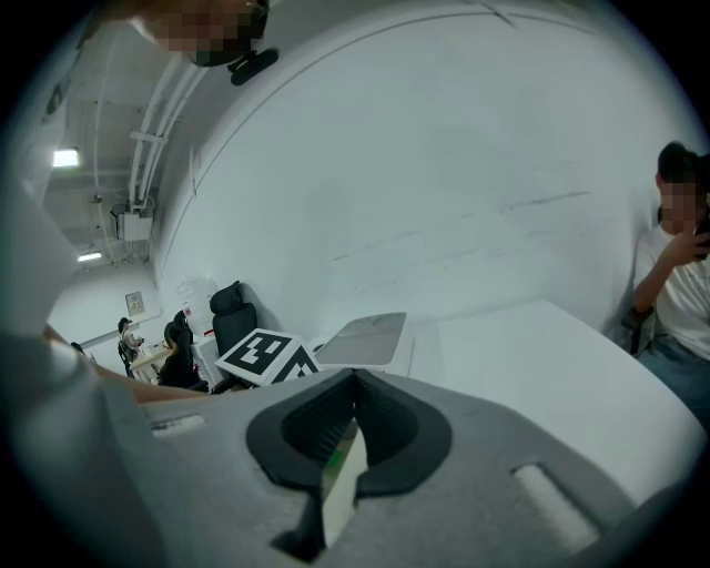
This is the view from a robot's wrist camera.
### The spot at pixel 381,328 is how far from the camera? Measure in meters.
0.427 m

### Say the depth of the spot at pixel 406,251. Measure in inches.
21.5 in

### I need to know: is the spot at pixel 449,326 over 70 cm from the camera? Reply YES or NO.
NO

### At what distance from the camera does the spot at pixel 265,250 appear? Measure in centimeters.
80.0 cm

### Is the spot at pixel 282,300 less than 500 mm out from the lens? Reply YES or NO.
NO

